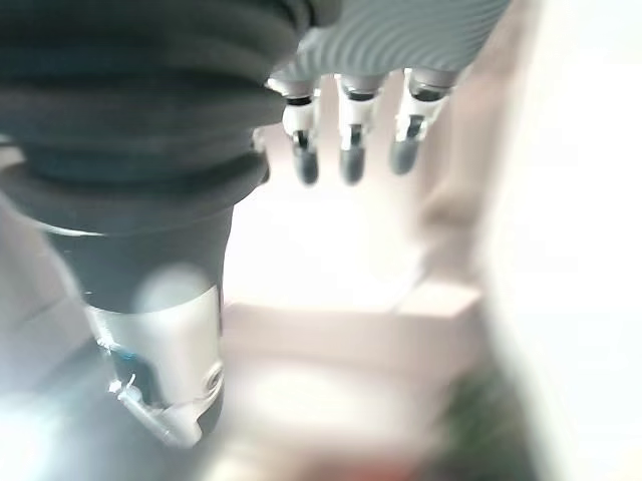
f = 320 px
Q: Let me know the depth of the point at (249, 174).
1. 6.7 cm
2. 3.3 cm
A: 1
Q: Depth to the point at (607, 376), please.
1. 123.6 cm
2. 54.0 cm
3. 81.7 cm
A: 2
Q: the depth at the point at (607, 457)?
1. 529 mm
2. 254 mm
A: 1
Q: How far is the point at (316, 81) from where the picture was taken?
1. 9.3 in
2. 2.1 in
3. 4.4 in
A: 3
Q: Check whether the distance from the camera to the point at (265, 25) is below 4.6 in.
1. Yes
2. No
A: 1
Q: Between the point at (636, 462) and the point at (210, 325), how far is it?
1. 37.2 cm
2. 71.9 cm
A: 2
